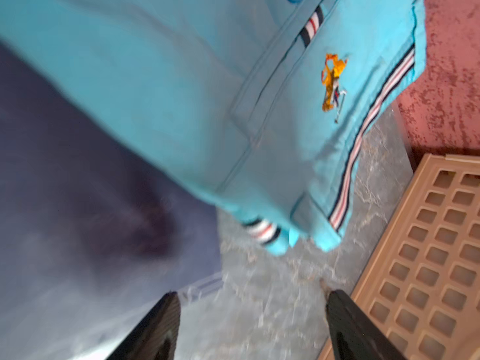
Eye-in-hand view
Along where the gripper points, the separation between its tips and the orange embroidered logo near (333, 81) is 8 centimeters.
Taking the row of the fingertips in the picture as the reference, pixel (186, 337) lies below it.
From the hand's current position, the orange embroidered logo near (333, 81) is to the right.
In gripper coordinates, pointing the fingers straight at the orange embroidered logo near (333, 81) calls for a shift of 5 centimeters to the right and 8 centimeters up.
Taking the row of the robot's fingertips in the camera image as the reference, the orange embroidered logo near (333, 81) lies above it.
